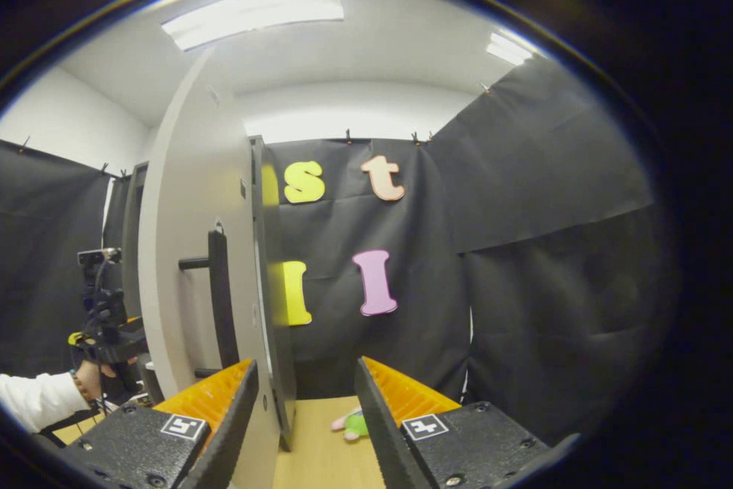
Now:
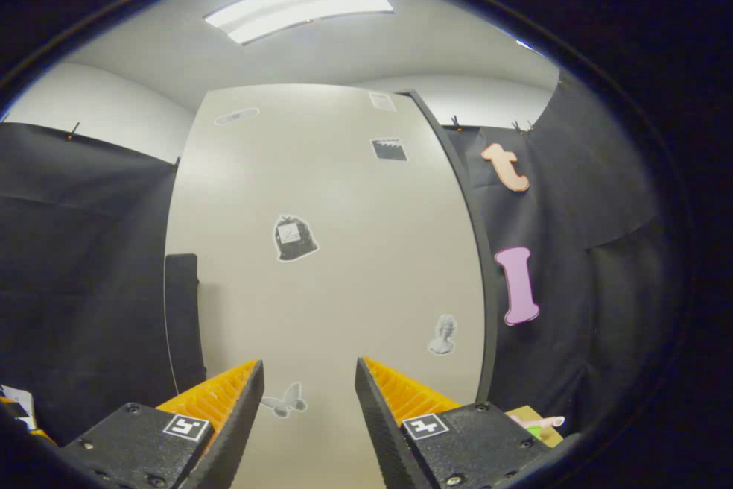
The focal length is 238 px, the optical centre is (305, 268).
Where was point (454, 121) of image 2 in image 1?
[346, 133]
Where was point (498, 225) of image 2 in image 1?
[361, 230]
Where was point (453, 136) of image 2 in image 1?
[338, 148]
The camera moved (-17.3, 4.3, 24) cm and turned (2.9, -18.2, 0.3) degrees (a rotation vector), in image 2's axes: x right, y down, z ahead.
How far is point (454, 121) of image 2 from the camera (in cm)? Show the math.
Same point in image 1: (346, 133)
Lens distortion: too large to triangulate
Depth ≈ 79.2 cm
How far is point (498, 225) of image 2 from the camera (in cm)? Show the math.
Same point in image 1: (361, 230)
Lens distortion: too large to triangulate
Depth ≈ 67.1 cm
